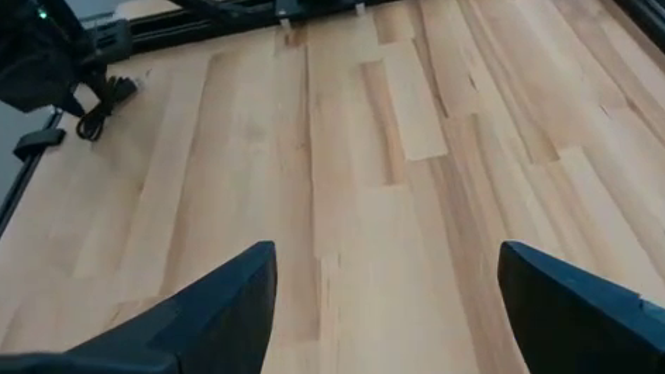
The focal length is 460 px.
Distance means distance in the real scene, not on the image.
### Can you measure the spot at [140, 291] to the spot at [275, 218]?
Around 13.1 cm.

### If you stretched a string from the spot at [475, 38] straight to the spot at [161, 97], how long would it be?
Around 40.2 cm.

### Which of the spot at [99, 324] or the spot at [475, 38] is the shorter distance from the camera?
The spot at [99, 324].

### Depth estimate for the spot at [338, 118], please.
Around 49.9 cm.

